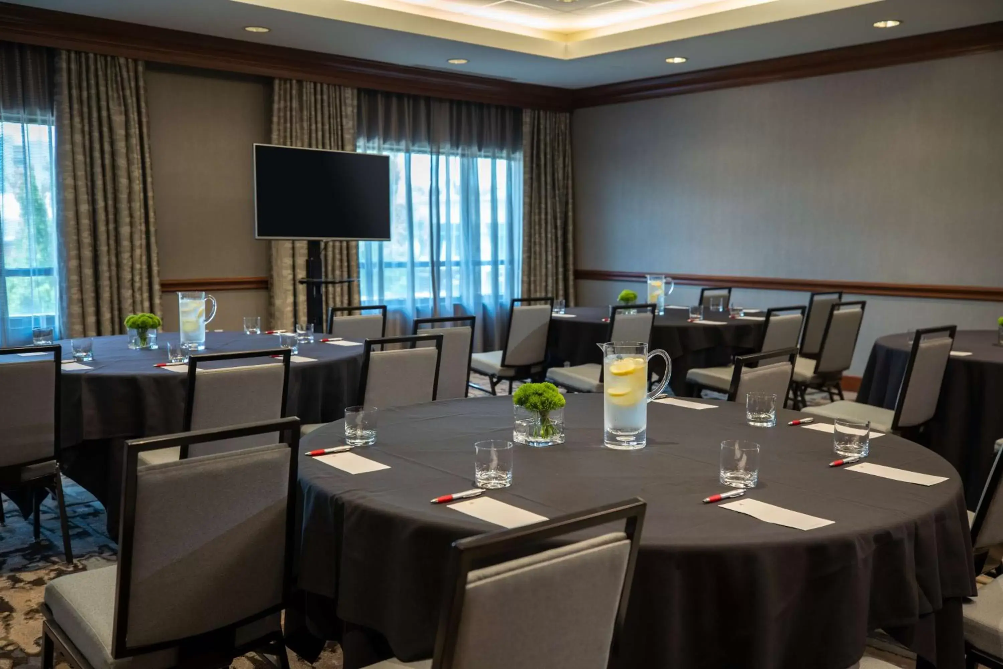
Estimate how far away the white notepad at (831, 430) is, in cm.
267.0
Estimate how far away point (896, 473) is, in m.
2.15
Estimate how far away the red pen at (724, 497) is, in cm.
191.7
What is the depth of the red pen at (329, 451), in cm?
234.4
